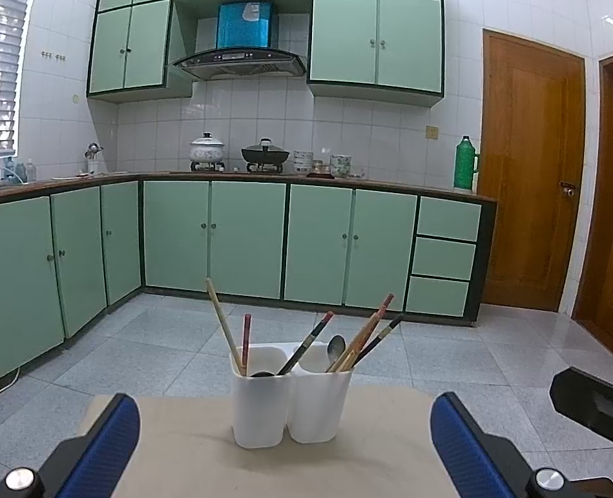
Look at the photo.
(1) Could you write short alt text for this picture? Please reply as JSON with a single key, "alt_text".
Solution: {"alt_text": "A white two-part holder with chopsticks and spoons on a beige surface, in a tiled kitchen with green cabinets."}
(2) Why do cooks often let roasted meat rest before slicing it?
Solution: Resting helps the meat hold on to more of its juices when it is cut.
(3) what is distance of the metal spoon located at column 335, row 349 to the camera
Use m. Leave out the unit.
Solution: 0.51
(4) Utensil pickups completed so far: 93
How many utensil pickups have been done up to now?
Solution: So far, 93 utensil pickups have been completed.
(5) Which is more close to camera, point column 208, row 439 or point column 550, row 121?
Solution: point column 208, row 439
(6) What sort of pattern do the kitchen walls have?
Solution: The walls are covered in pale tiles that form a grid of thin lines.
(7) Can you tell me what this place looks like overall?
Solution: It's a kitchen with light green cabinets running along the walls, a dark-edged counter and a range hood above two pots. The floor is grey tile, and there is a brown wooden door on the right. In the foreground, a white holder full of utensils stands on a beige surface between parts of a gripper.
